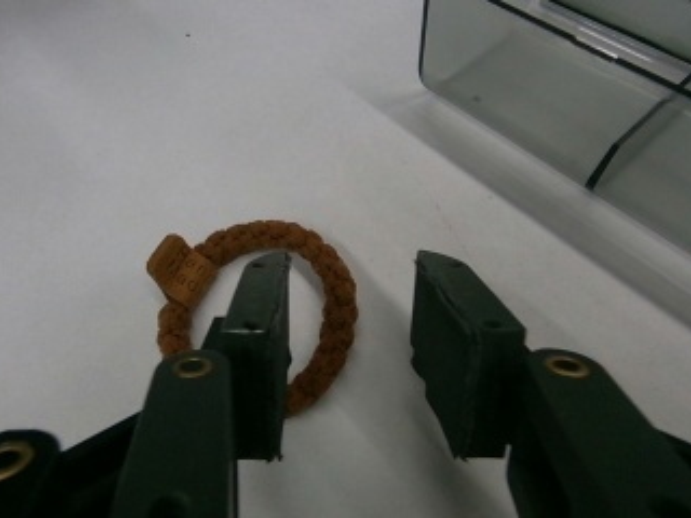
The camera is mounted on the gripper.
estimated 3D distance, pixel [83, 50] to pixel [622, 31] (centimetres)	20
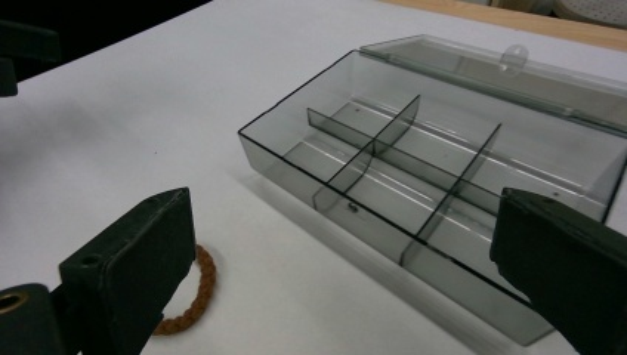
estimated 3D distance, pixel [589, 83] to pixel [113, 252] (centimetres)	34
